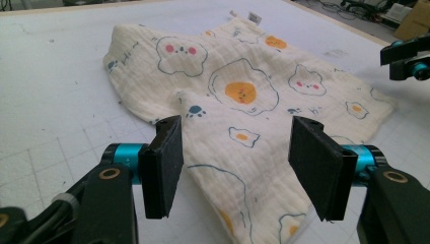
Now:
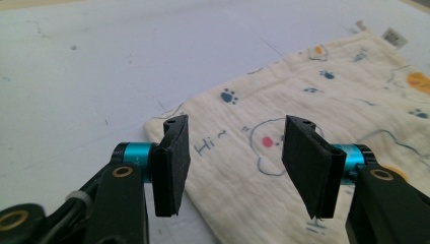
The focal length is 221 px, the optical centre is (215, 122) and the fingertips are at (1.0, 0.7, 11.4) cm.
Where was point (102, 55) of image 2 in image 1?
[75, 45]
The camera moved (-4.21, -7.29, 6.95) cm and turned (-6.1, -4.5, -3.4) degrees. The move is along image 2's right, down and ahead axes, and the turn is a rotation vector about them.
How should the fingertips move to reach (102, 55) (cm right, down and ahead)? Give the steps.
Same point in image 1: (75, 45)
Lens distortion: small
With the camera's turn undone = (75, 45) rotated by (6.1, 4.5, 3.4) degrees = (98, 14)
Parallax in y = 14 − 55 = -41 px
Pixels from centre = 14 − 122 = -108 px
Depth = (focal length × move down − pixels from centre × move ahead) ÷ parallax = (221 × (-7.29) − (-108) × 6.95) ÷ (-41) = (-1611.09 − (-750.6)) ÷ (-41) = -860.49 ÷ (-41) = 21.0 cm
Right of the camera = (x − centre x) × depth ÷ focal length = (102 − 215) × 21.0 ÷ 221 = -10.7 cm
Down from the camera = (y − centre y) × depth ÷ focal length = (55 − 122) × 21.0 ÷ 221 = -6.4 cm
Offset = (right, down, depth) − fingertips = (-10.7, -6.4, 21.0) − (1.0, 0.7, 11.4) = (-11.7, -7.1, 9.6) cm
Between the fingers? no
